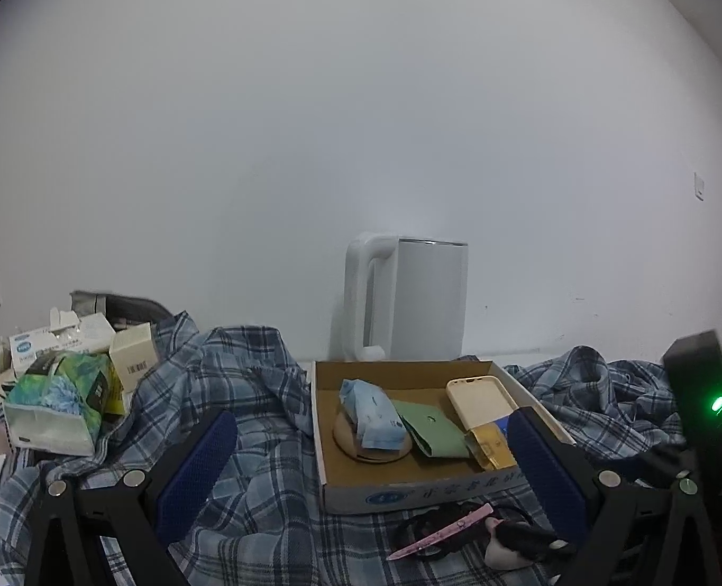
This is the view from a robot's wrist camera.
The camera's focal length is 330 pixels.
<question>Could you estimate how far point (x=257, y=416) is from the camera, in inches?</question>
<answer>12.6 in, roughly.</answer>
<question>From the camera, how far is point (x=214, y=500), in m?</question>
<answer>Approximately 0.205 m.</answer>
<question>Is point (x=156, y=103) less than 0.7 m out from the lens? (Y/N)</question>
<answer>Y.</answer>
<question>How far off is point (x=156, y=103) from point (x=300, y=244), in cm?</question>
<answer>approx 36.4 cm</answer>
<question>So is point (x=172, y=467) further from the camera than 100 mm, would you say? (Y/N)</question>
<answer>N.</answer>
